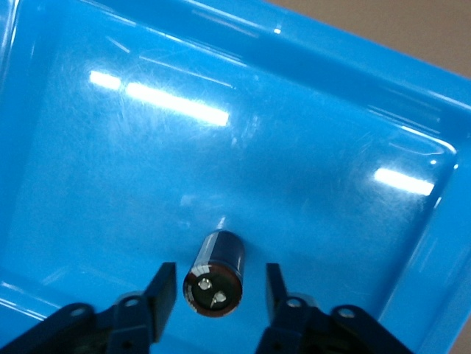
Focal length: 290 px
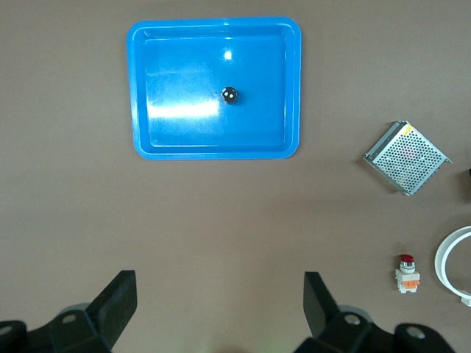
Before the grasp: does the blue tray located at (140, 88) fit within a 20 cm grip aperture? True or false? false
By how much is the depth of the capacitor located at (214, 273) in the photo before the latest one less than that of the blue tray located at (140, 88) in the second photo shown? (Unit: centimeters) 43.2 cm
